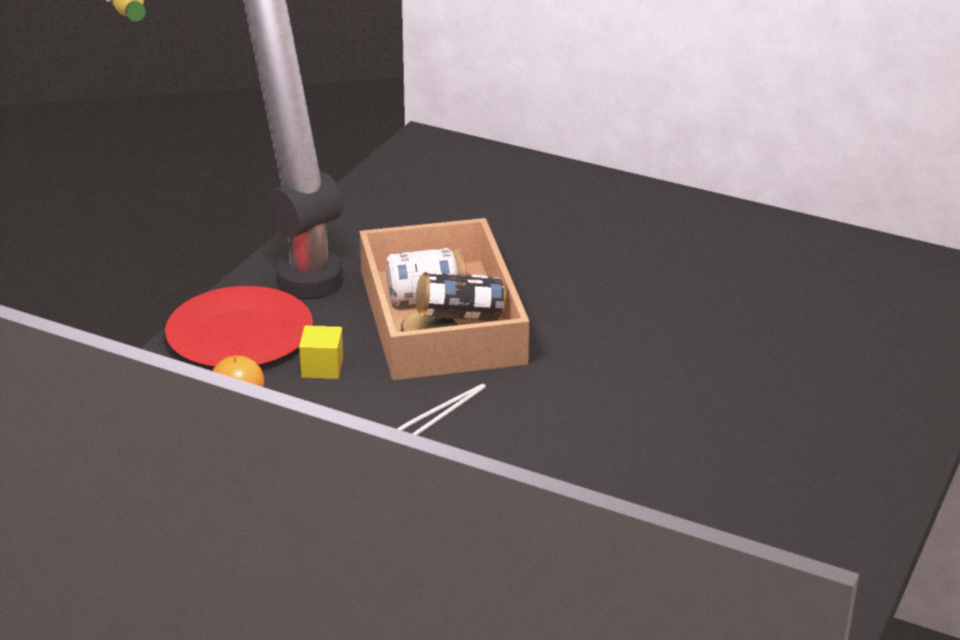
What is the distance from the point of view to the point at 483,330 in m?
2.416

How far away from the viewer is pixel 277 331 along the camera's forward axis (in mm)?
2526

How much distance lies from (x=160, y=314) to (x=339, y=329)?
1.687 m

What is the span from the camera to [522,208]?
9.337ft

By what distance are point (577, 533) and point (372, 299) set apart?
0.910m

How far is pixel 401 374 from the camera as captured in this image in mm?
2428

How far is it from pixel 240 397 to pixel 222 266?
7.870ft

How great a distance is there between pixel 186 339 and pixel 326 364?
0.229 m

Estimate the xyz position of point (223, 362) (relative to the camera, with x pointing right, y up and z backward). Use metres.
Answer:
(-0.356, -0.059, -2.350)

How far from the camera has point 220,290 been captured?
2596 millimetres

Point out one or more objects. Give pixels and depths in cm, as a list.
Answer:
- block [321, 352]: 240.9 cm

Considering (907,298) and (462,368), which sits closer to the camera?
(462,368)

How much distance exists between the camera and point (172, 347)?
2.466 meters

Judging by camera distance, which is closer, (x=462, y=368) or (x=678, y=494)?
(x=678, y=494)

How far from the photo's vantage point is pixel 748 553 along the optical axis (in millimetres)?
1638

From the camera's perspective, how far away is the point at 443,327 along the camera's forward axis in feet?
7.904

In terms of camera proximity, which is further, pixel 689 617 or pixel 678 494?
pixel 678 494

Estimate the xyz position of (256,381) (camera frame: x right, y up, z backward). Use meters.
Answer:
(-0.309, -0.085, -2.344)
